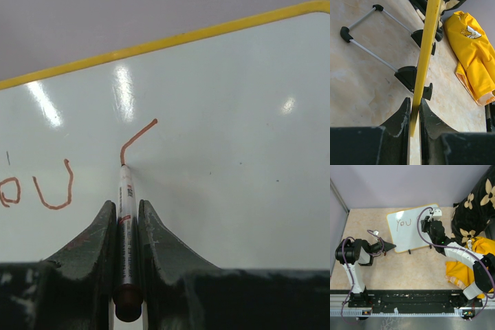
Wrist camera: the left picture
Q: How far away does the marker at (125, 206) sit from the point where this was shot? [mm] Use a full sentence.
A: The marker at (125, 206) has a depth from the camera of 137 mm.
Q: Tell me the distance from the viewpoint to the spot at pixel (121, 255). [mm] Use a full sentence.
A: The range from the camera to the spot at pixel (121, 255) is 101 mm.
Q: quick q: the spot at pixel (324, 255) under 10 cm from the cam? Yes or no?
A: no
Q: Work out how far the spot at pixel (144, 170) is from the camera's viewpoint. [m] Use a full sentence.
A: The camera is separated from the spot at pixel (144, 170) by 0.213 m.
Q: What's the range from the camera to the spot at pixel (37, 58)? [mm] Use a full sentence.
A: The camera is separated from the spot at pixel (37, 58) by 564 mm.
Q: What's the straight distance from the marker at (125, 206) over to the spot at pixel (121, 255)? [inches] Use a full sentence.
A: A string stretched from the marker at (125, 206) to the spot at pixel (121, 255) would measure 1.5 in.
